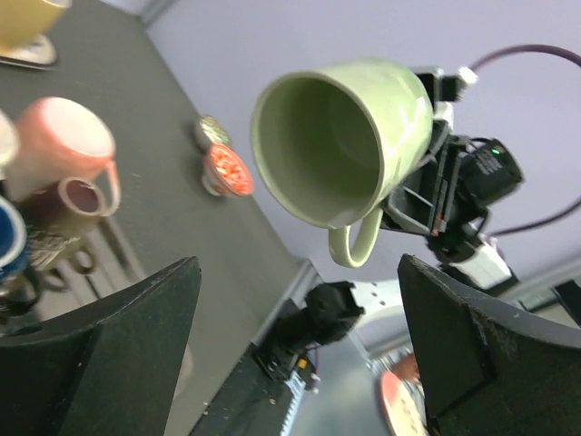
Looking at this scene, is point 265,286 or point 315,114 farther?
point 265,286

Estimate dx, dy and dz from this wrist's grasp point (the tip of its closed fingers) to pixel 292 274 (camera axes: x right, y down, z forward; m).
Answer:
(-0.006, 0.108, 0.658)

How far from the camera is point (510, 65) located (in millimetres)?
691

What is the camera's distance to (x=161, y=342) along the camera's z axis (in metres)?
0.109

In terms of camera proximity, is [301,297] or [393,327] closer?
[301,297]

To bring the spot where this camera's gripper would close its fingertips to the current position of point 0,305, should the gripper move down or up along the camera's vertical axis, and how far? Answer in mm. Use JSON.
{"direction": "down", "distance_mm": 49}

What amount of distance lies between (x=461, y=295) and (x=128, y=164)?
0.531m

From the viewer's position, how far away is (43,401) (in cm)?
6.2

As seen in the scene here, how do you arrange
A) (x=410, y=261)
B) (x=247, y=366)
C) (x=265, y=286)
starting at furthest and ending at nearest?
(x=265, y=286) > (x=247, y=366) > (x=410, y=261)

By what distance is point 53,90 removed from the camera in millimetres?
476

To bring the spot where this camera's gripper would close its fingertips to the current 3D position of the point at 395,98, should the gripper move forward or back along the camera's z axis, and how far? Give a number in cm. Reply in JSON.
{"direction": "forward", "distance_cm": 3.5}

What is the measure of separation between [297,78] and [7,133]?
0.844 feet

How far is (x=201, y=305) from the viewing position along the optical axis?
0.507 meters

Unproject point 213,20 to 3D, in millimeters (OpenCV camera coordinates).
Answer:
(-193, -470, 834)

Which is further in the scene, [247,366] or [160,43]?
[160,43]

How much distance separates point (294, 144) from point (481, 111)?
648mm

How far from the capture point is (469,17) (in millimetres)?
692

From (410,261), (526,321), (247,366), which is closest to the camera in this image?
(526,321)

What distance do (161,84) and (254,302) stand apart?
498 millimetres

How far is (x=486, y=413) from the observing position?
3.09 inches

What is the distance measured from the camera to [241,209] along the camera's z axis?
2.507 feet

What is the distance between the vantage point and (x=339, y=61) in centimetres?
77.9

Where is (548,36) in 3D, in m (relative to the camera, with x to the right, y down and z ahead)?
(0.480, -0.344, 0.664)

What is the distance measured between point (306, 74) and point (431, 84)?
0.199 metres

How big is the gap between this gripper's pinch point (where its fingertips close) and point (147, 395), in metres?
0.073

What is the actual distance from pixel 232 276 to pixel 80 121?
0.338 metres

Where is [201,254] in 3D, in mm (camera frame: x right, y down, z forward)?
(-150, 57, 564)
